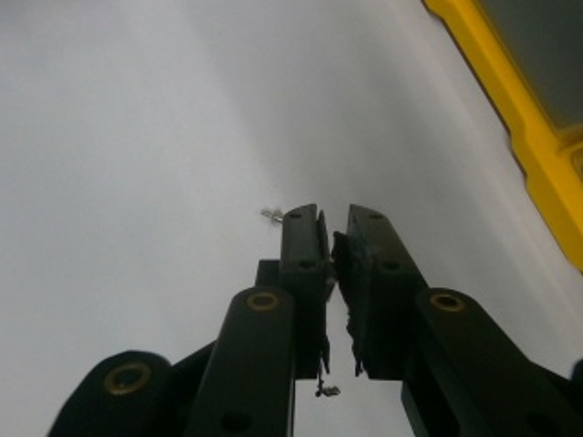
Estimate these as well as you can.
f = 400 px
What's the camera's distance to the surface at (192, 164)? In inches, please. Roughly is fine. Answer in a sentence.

From the viewpoint of this photo, the surface at (192, 164) is 9 in away.

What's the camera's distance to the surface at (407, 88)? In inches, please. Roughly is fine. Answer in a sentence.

From the viewpoint of this photo, the surface at (407, 88) is 9 in away.

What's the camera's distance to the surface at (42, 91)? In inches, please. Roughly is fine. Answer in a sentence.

From the viewpoint of this photo, the surface at (42, 91) is 9 in away.

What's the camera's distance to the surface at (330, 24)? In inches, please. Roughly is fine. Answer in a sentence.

From the viewpoint of this photo, the surface at (330, 24) is 9 in away.

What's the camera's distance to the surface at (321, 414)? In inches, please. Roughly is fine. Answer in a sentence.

From the viewpoint of this photo, the surface at (321, 414) is 9 in away.

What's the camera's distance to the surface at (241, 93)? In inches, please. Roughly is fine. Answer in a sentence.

From the viewpoint of this photo, the surface at (241, 93) is 9 in away.

